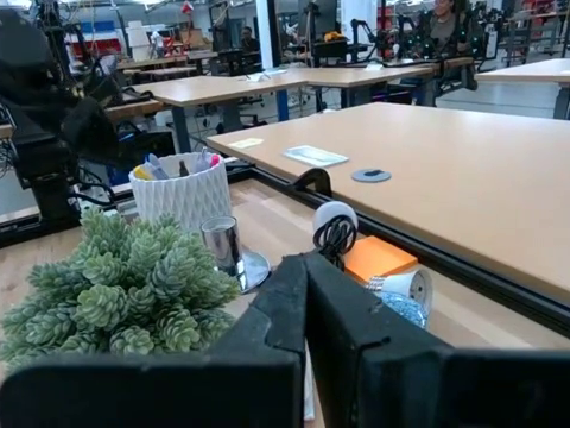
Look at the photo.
Measured from the camera, the closer of the surface at [373, 332] and the surface at [354, 233] is the surface at [373, 332].
The surface at [211, 303] and the surface at [172, 101] are 76 inches apart.
The surface at [265, 299] and the surface at [211, 303] differ in depth, and the closer of them is the surface at [265, 299].
Judging by eye, the surface at [183, 104] is 78 inches from the camera.
Looking at the surface at [172, 101] and the surface at [380, 123], the camera sits closer to the surface at [380, 123].
